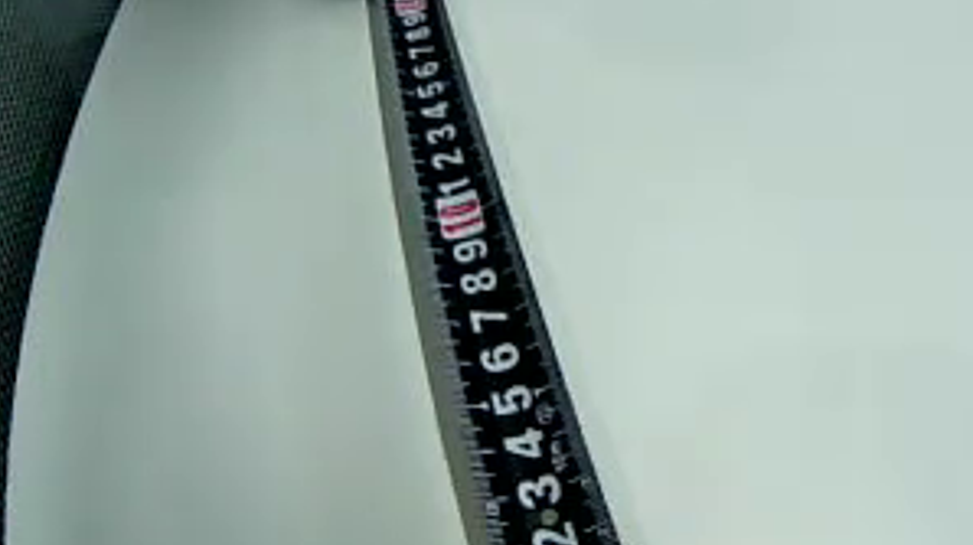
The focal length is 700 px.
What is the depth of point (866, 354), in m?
0.156
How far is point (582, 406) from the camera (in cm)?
15.1
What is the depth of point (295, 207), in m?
0.186
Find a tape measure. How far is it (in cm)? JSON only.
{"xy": [543, 530], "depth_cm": 12.3}
